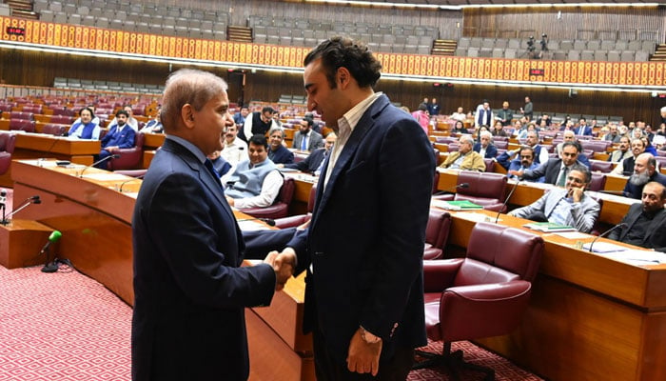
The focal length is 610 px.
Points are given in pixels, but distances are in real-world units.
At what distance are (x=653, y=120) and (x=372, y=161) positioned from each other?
855 inches

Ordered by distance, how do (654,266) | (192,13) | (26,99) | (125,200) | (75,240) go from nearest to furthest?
(654,266) < (125,200) < (75,240) < (26,99) < (192,13)

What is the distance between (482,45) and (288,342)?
2203cm

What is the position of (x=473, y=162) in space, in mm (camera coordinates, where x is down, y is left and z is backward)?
(-334, -1669, -7258)

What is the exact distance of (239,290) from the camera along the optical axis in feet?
4.49

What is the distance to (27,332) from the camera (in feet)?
10.8

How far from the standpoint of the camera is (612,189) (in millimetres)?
6250

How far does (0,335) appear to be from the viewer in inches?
127

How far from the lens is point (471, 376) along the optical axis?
120 inches

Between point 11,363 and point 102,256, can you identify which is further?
point 102,256

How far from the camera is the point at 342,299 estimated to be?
4.76 ft

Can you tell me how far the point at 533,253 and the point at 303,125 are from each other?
6016mm

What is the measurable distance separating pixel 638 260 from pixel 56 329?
9.80ft

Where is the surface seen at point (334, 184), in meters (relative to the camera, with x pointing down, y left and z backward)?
(-0.01, 0.00, -1.46)

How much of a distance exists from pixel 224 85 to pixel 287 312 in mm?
972

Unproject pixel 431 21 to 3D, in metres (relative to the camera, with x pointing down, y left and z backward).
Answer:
(-6.85, -3.99, -24.73)

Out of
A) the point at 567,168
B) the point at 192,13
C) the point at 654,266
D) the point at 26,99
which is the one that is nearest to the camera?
the point at 654,266

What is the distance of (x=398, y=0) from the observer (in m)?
24.4

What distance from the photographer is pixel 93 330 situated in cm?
338

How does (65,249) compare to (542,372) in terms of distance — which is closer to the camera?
(542,372)

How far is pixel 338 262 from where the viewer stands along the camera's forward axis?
4.76 ft

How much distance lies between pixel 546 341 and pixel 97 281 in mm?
3012

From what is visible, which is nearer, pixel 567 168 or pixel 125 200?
pixel 125 200
